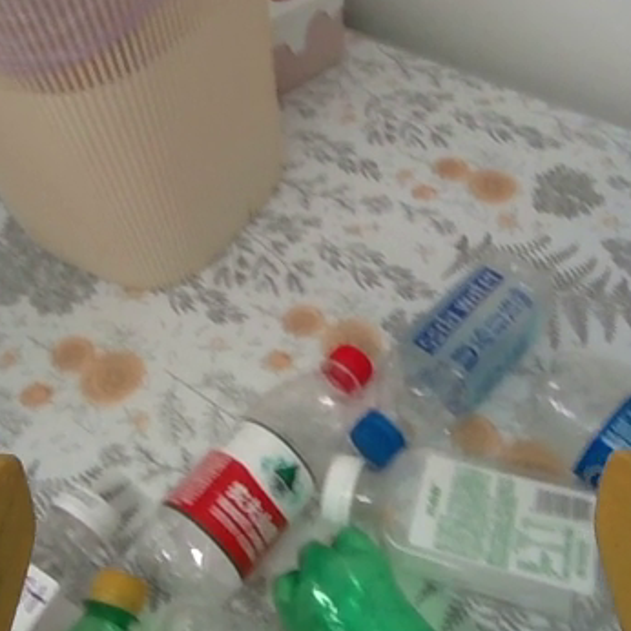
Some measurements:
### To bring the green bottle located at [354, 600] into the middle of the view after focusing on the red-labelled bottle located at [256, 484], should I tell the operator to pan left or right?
right

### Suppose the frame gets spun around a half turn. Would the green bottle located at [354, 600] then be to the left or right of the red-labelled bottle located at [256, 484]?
left

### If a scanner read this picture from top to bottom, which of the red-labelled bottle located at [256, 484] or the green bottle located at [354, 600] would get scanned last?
the green bottle

